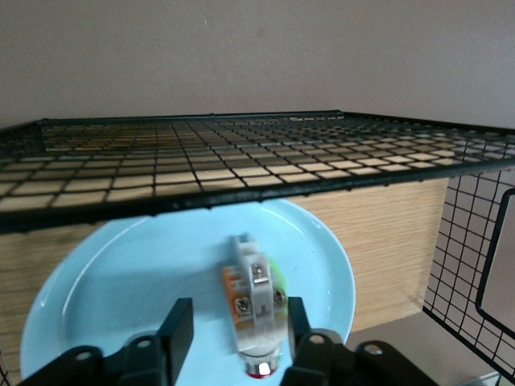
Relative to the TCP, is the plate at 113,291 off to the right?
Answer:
no
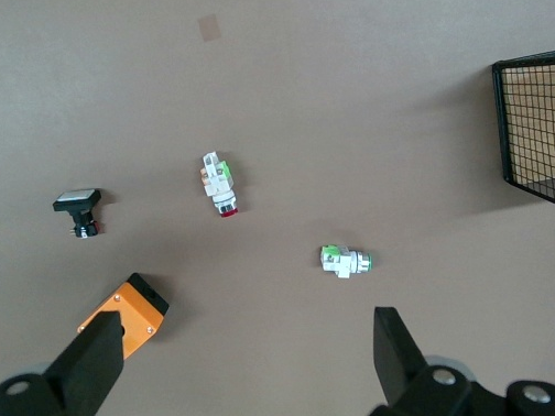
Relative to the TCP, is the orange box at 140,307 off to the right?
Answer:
no
